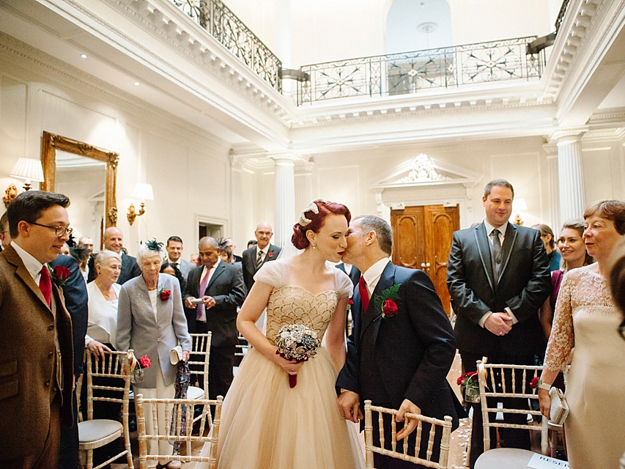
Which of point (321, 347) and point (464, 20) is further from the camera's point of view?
point (464, 20)

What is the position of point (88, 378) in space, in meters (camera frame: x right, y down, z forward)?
(-1.60, 1.03, 3.18)

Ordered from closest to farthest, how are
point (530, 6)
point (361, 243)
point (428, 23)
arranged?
point (361, 243), point (530, 6), point (428, 23)

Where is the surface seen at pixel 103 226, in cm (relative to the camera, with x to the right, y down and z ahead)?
(-320, -13, 683)

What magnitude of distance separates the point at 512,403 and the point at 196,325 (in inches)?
122

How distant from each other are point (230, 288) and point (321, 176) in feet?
23.6

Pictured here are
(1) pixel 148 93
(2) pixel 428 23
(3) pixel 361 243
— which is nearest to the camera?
(3) pixel 361 243

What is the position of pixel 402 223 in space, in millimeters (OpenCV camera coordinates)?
(2234, -263, 10763)

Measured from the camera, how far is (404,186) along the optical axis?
35.1 ft

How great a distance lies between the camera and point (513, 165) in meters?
10.1

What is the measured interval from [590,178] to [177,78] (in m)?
8.87

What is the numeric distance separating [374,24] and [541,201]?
585cm

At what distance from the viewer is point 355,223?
81.8 inches

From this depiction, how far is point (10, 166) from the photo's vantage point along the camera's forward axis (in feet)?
18.1

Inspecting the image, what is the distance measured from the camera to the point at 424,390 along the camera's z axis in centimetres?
178

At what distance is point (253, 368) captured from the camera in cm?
215

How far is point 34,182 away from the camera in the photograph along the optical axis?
18.9 ft

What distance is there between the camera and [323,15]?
11098 millimetres

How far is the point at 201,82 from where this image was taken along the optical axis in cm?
661

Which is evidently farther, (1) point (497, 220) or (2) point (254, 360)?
(1) point (497, 220)

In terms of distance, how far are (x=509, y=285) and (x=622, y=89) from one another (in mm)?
6919

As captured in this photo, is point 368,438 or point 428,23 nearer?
point 368,438

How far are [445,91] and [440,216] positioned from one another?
3.09 metres
